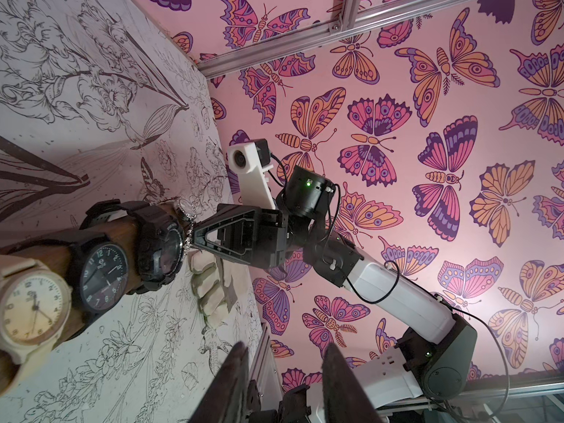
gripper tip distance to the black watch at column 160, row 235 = 5.8 in
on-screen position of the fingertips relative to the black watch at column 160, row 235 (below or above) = below
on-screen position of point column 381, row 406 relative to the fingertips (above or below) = below
